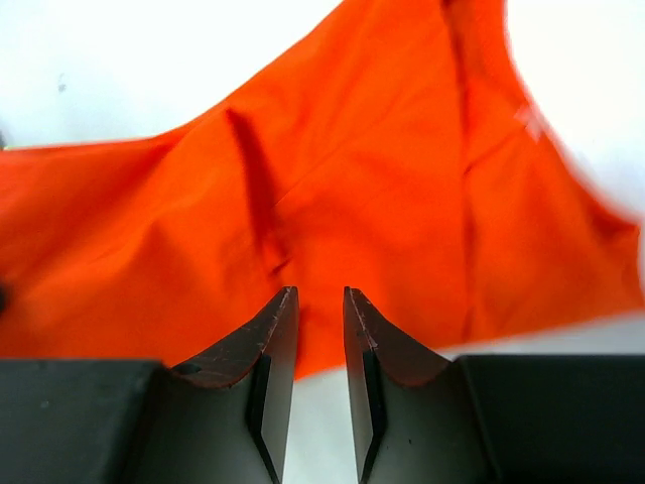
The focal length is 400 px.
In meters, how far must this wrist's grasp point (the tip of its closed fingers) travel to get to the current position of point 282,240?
0.11

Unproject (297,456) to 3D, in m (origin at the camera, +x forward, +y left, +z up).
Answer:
(0.304, 0.016, -0.167)

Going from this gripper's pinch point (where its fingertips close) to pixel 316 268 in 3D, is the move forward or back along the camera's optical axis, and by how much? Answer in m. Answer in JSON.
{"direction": "forward", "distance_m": 0.095}

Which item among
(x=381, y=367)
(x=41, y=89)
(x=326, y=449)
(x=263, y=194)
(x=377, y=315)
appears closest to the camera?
(x=381, y=367)

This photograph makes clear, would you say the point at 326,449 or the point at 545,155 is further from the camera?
the point at 326,449

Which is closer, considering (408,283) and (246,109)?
(408,283)

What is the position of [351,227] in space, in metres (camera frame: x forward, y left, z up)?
(0.234, -0.019, 0.008)

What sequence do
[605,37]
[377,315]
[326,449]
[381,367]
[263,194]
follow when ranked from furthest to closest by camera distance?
[326,449] → [263,194] → [605,37] → [377,315] → [381,367]

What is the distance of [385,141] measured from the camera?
222 mm

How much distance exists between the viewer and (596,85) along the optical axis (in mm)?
185

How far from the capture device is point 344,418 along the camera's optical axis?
0.915 feet

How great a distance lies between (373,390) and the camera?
0.237 ft

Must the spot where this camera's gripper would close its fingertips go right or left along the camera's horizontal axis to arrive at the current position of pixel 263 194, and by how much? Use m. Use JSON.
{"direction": "left", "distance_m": 0.035}

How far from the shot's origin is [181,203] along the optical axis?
0.26m

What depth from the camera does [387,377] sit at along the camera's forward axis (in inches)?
2.52

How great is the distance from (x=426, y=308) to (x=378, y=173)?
0.08 metres

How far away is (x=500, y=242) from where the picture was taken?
0.657ft

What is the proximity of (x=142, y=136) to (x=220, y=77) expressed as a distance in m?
0.10

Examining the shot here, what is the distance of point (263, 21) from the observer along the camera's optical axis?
0.885 ft

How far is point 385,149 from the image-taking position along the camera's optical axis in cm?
22.2

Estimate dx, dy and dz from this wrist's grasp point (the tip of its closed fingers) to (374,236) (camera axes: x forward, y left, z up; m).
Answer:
(0.079, -0.032, 0.023)

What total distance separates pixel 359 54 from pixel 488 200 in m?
0.11

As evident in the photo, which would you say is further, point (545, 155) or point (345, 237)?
point (345, 237)

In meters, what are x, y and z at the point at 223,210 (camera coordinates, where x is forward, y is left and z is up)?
(0.251, 0.060, 0.019)

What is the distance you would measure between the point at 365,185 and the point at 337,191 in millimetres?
17

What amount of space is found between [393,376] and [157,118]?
0.33 meters

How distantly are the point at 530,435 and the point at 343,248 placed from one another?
208mm
